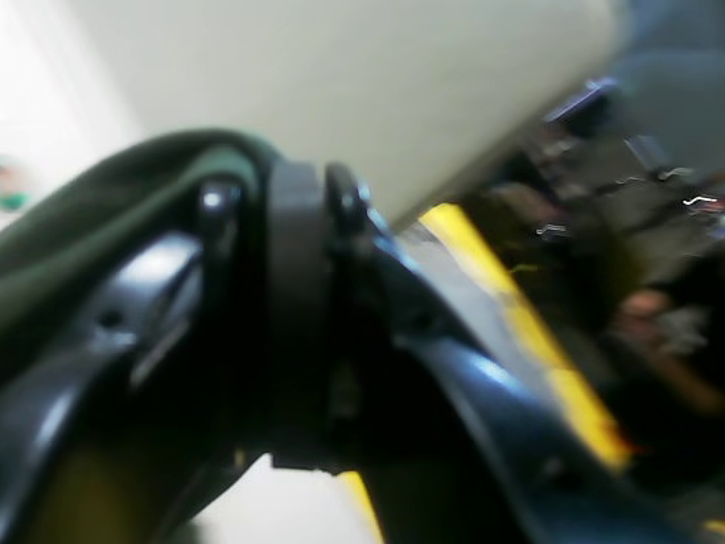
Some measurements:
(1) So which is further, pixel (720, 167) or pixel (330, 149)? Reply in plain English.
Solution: Pixel (720, 167) is further away.
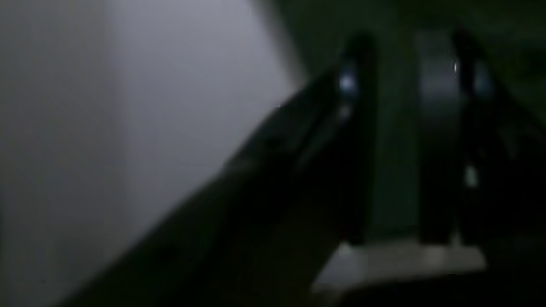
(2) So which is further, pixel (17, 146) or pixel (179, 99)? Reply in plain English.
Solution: Pixel (17, 146) is further away.
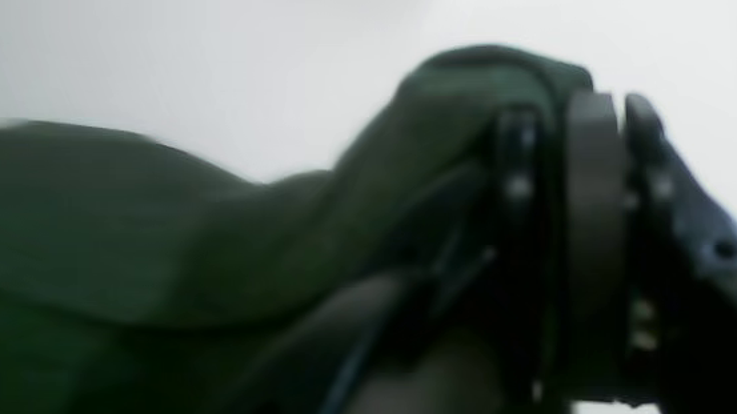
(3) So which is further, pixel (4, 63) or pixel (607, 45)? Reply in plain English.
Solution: Pixel (607, 45) is further away.
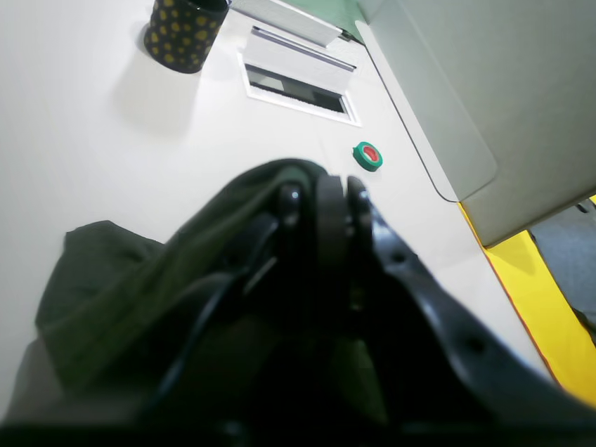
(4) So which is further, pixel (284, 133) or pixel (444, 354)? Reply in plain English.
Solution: Pixel (284, 133) is further away.
